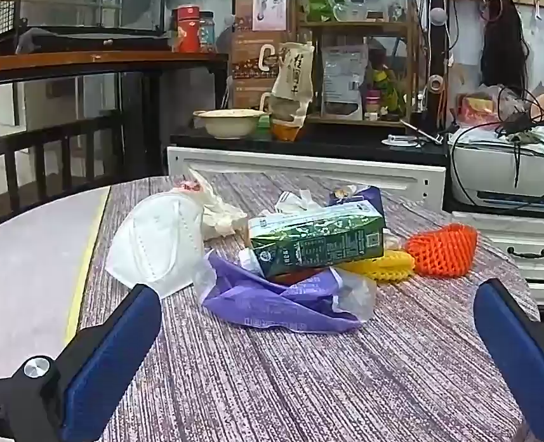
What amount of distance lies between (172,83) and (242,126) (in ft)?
2.314

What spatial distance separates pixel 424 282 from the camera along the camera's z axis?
410 mm

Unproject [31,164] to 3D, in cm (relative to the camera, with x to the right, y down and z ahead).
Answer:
(-96.4, -19.2, 132.8)

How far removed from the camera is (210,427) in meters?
0.243

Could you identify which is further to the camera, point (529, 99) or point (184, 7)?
point (184, 7)

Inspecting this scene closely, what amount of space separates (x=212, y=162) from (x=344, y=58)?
1.644ft

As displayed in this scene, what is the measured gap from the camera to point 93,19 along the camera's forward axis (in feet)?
4.163

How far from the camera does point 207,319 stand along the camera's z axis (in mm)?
365

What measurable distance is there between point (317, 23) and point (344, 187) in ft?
1.854

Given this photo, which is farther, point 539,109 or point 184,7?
point 184,7

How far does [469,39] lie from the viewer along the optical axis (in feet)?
3.446

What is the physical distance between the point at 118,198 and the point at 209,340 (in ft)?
1.530

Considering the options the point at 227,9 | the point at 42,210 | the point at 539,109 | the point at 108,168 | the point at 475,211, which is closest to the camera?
the point at 42,210

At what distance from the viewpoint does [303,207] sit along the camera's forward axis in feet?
1.716

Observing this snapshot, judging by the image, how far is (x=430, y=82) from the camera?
43.53 inches

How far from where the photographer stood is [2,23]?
0.725 m

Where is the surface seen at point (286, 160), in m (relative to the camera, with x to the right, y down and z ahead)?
(0.037, -0.155, 1.003)

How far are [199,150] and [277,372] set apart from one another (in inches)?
35.08

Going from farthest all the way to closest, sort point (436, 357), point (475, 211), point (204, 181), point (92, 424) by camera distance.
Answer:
point (475, 211), point (204, 181), point (436, 357), point (92, 424)

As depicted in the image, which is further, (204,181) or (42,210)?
(42,210)

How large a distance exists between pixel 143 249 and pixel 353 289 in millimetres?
215

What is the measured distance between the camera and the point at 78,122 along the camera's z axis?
58.05 inches

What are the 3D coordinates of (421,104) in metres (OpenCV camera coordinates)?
(0.471, -0.365, 1.132)
